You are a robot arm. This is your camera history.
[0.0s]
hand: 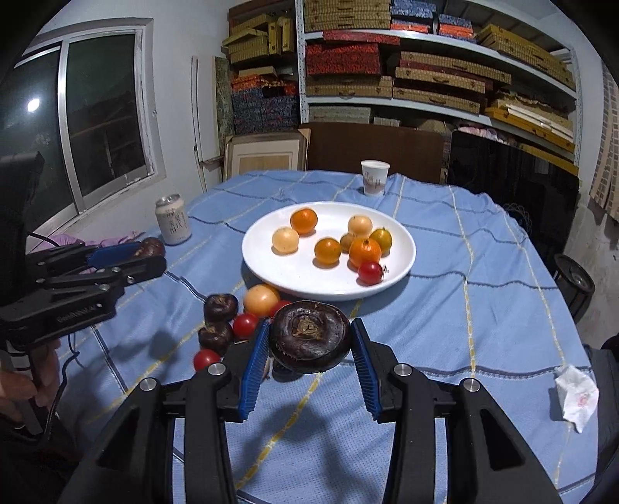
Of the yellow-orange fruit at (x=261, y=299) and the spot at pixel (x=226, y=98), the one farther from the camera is the spot at pixel (x=226, y=98).
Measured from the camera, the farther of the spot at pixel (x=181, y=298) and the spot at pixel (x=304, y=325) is the spot at pixel (x=181, y=298).
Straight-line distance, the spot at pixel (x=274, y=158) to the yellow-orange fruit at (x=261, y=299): 55.1in.
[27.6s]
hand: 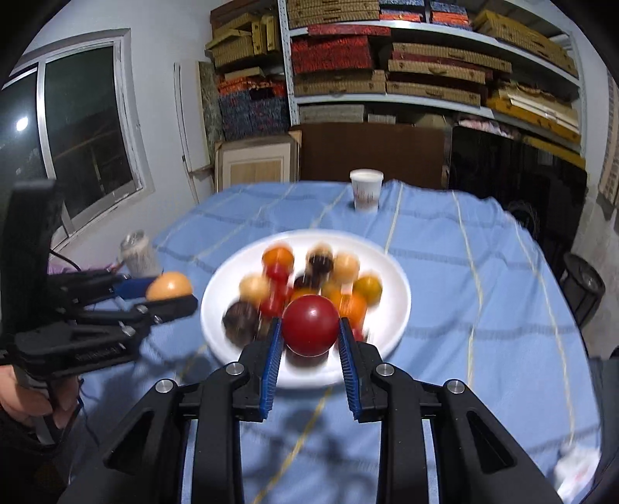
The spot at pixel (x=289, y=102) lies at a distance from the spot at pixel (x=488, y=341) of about 58.8in.
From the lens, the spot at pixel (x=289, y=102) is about 47.3in away.
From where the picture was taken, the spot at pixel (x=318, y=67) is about 36.8in away.
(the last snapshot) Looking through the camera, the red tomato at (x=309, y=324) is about 4.4in away.
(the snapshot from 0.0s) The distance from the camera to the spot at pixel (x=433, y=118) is 43.5in.
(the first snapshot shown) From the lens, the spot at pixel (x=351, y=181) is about 26.8in away.
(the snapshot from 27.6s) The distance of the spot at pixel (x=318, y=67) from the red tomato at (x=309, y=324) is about 53.0in.
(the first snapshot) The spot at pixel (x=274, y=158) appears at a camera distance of 56.8in.
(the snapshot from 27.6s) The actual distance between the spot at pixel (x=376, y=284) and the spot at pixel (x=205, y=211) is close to 20.2in.
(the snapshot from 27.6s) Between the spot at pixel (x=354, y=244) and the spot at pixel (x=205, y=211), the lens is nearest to the spot at pixel (x=354, y=244).
